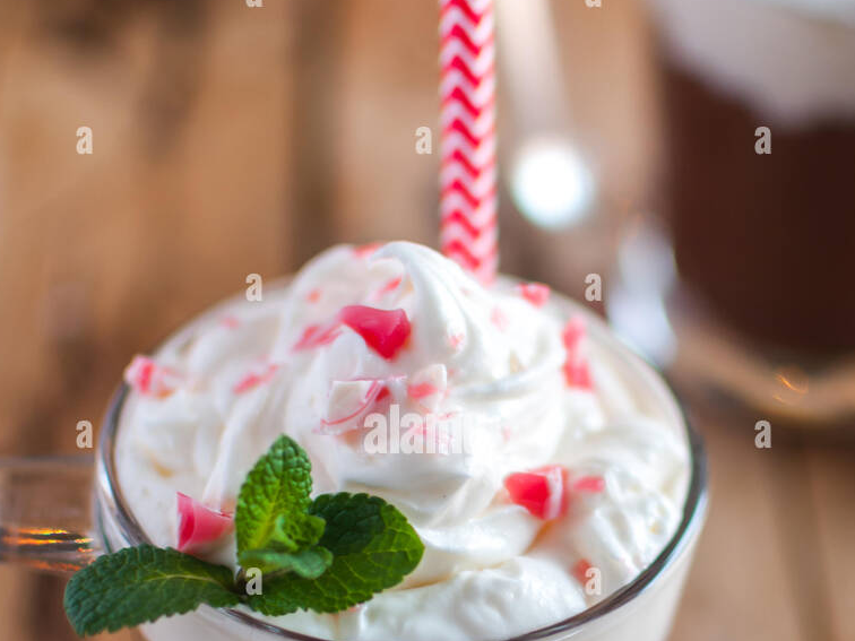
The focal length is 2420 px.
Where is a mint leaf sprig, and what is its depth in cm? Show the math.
Position in the image: (267, 555)
Edge pixels: (63, 601), (409, 523)
Apparent size = sqrt((409 - 63)^2 + (601 - 523)^2) = 355 px
True size ≈ 4.7 cm
Depth = focal length * true size / apparent size = 2420 * 4.7 / 355 = 32.0 cm
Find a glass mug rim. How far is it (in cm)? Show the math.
Position in the image: (530, 634)
Edge pixels: (101, 527), (685, 545)
Apparent size = sqrt((685 - 101)^2 + (545 - 527)^2) = 584 px
True size ≈ 8.2 cm
Depth = focal length * true size / apparent size = 2420 * 8.2 / 584 = 34.0 cm
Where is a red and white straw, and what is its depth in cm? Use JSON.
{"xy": [467, 24], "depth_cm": 36.1}
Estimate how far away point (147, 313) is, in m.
0.505
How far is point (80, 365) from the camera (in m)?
0.490
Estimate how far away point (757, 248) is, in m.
0.499
